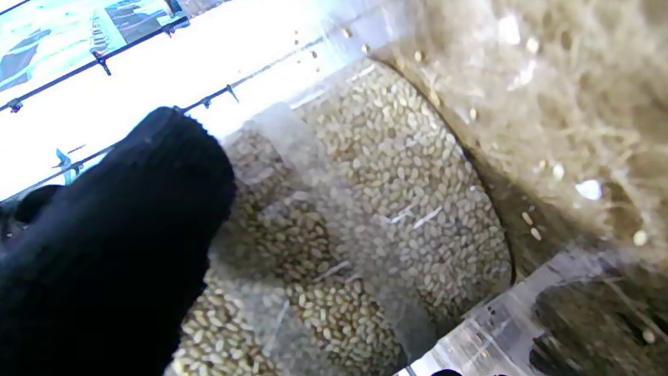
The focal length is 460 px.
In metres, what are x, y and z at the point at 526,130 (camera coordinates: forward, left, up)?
(0.078, -0.034, 0.010)

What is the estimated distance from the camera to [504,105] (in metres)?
0.08

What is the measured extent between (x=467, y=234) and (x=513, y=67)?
4.2 centimetres

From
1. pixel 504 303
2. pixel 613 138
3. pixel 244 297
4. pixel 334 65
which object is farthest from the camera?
pixel 334 65

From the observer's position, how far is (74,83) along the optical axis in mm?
2646

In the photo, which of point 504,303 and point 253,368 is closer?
point 253,368

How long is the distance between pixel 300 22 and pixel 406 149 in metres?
0.09

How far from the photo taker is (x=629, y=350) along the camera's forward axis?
82mm

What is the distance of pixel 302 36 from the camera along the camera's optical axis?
176 mm

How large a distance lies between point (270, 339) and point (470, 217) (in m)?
0.05

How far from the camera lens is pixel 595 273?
8.0 centimetres

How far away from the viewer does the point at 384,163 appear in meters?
0.10

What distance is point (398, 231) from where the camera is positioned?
0.332ft

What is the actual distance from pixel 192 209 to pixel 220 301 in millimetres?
30

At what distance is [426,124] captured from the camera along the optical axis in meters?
0.10

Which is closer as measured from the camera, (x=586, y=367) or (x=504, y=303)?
(x=586, y=367)

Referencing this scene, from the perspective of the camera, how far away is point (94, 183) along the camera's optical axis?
7.3 cm

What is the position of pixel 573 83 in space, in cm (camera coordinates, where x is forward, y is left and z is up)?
(6.2, -3.3, 1.5)

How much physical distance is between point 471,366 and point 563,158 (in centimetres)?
18.8

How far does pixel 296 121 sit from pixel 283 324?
0.05 meters

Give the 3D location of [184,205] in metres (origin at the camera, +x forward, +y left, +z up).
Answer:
(0.074, 0.022, -0.003)

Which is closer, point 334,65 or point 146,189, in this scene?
point 146,189

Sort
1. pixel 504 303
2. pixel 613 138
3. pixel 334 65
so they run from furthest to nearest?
pixel 334 65, pixel 504 303, pixel 613 138
